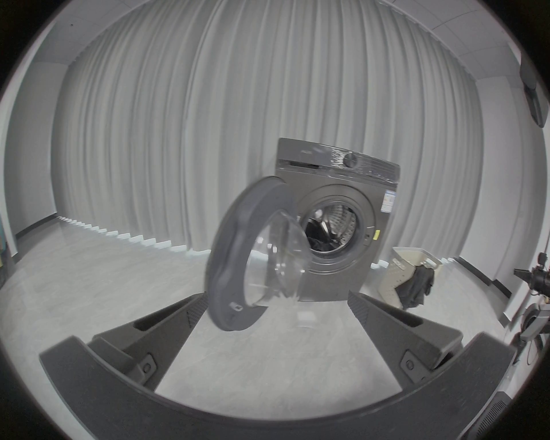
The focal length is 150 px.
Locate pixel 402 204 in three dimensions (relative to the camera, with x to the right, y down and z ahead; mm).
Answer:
(1119, -132, 1049)

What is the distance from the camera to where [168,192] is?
98.7 cm

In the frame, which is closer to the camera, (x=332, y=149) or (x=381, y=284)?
(x=332, y=149)

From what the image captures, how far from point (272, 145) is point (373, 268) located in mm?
1366

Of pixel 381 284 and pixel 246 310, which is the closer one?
pixel 246 310

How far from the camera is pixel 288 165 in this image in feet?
1.86

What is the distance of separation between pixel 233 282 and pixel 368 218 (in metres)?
0.67

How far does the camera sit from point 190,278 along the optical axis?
0.88 meters

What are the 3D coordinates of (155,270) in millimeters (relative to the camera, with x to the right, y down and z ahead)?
(-859, 370, 866)

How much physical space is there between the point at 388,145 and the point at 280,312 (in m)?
1.35

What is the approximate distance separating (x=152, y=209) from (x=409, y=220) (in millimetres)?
2248

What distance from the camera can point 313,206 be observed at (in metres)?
0.63

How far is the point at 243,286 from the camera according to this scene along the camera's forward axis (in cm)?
30.7

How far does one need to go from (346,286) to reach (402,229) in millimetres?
874

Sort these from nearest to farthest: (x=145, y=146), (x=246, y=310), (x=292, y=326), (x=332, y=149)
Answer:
(x=246, y=310)
(x=332, y=149)
(x=292, y=326)
(x=145, y=146)

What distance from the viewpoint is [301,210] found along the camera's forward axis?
0.64 meters

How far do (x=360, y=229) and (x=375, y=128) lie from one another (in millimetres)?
868

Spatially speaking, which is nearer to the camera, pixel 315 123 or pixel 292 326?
pixel 292 326

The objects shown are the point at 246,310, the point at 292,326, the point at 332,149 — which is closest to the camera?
the point at 246,310

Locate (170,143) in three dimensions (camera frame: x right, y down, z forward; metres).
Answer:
(-0.751, -0.551, 0.868)

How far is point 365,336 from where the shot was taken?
585mm

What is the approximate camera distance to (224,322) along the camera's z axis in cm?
26.8

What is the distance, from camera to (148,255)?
1.00 meters
